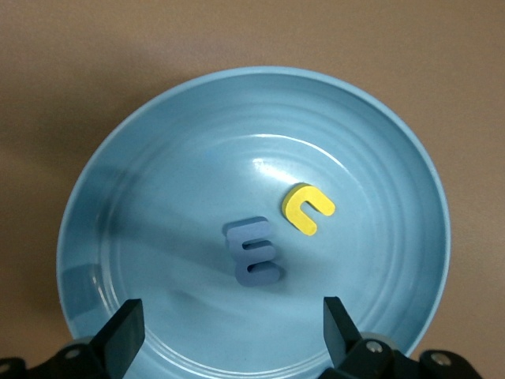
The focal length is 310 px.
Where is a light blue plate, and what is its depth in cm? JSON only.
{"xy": [211, 155], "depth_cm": 15.6}
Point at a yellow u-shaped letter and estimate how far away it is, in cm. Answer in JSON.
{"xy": [304, 193], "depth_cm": 15.9}
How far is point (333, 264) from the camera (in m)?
0.18
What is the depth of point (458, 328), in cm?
20.5
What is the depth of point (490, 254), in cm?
19.6
